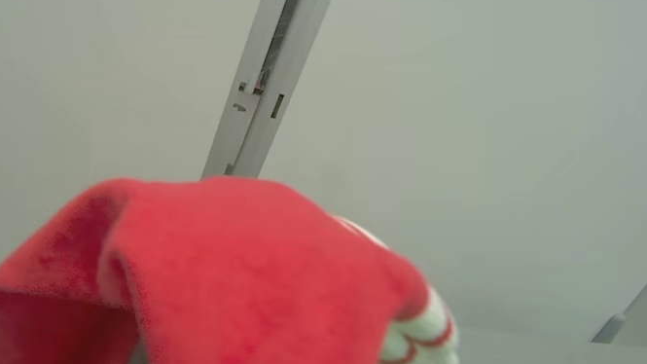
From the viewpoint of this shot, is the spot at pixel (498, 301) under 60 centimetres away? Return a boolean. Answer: False
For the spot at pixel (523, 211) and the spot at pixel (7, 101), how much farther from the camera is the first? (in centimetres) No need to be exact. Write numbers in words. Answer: Thirty-nine centimetres.
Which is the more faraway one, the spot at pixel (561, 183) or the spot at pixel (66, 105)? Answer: The spot at pixel (561, 183).
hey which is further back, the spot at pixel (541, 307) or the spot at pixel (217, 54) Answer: The spot at pixel (541, 307).
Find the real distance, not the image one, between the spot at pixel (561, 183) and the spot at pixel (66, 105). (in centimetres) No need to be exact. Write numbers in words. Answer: Seventy-eight centimetres.
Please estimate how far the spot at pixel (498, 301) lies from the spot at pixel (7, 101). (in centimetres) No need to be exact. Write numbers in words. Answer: Eighty-nine centimetres.
